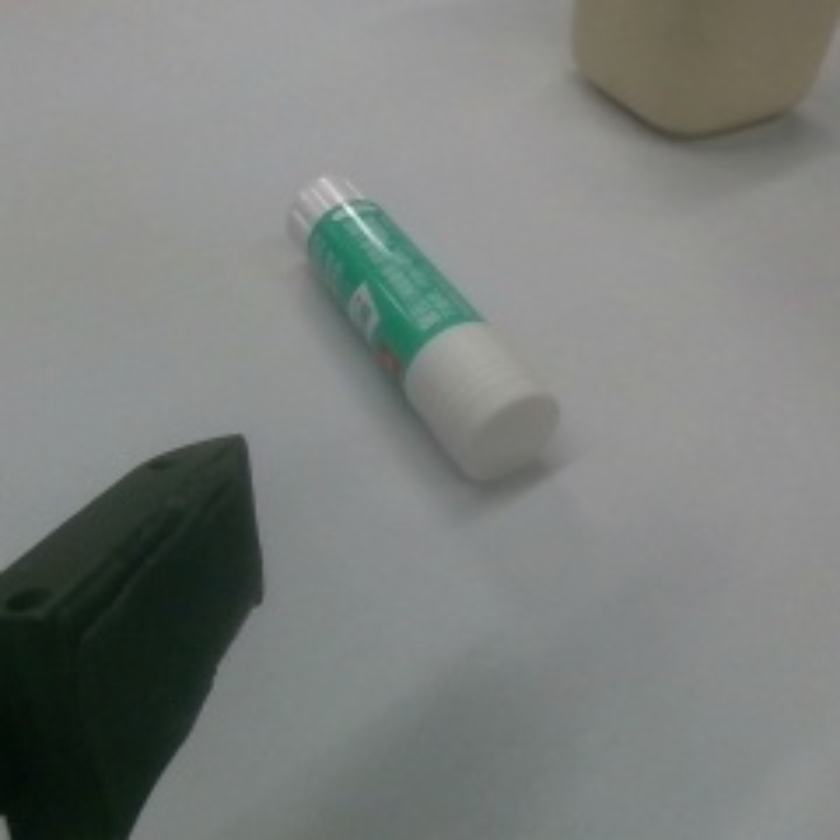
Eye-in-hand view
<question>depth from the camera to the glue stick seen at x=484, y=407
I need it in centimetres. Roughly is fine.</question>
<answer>16</answer>
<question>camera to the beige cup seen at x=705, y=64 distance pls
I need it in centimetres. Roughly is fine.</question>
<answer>26</answer>
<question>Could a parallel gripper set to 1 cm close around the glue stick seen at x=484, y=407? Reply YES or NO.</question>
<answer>NO</answer>
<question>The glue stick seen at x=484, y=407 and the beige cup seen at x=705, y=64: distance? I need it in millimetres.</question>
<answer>173</answer>
